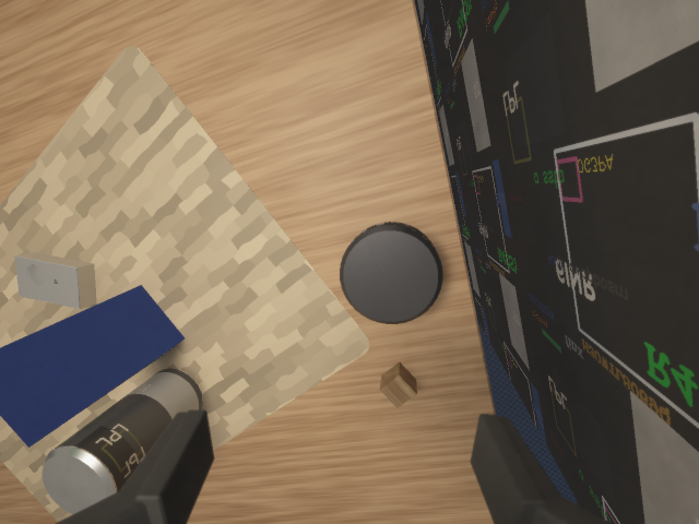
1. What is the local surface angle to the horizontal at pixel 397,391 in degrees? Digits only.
0
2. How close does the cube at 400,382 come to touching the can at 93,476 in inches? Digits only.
7.9
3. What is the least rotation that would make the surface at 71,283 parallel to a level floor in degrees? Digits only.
0
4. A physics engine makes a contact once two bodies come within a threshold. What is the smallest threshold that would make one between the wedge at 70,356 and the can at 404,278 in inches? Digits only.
7.6
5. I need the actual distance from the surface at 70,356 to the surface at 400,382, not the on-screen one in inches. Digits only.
11.1
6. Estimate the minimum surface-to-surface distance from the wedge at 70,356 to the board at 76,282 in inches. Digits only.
1.3
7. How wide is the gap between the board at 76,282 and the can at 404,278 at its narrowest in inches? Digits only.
10.9
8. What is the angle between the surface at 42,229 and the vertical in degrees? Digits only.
90
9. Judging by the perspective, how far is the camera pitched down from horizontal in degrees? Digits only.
74
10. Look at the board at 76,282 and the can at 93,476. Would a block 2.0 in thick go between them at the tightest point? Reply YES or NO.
YES
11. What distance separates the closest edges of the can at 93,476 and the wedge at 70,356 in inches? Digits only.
0.6
